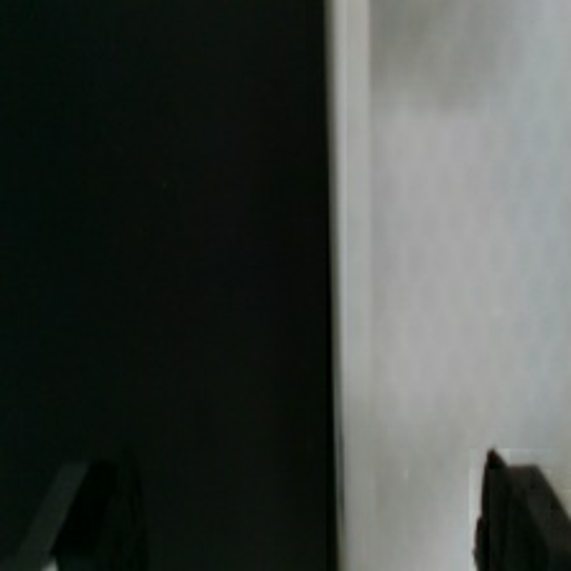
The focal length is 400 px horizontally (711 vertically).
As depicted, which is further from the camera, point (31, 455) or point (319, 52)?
point (31, 455)

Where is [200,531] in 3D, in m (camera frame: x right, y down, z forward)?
(-0.029, 0.046, 0.132)

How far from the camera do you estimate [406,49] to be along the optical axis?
0.354 ft

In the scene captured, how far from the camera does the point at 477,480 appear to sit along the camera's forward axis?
12.7 cm

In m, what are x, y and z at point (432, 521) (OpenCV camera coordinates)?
(0.046, 0.044, 0.130)

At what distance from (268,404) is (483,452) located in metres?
0.07

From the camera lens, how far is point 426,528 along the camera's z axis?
0.428 feet

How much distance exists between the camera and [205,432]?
126 millimetres

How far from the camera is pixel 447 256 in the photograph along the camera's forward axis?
117 millimetres

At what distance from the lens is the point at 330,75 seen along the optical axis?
4.31 inches

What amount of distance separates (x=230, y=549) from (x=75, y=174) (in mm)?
81

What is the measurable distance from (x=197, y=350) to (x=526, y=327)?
0.10 m

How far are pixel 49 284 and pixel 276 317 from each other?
0.07 m

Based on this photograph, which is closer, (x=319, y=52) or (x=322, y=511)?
(x=319, y=52)

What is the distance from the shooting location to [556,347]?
0.12m

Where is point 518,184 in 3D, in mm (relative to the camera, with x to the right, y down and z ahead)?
(64, -15, 113)

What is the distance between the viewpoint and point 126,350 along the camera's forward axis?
124mm

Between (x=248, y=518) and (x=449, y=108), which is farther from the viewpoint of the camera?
(x=248, y=518)

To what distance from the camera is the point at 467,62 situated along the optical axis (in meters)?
0.11

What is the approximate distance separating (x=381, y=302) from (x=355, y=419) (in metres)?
0.02

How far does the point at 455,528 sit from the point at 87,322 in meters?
0.12
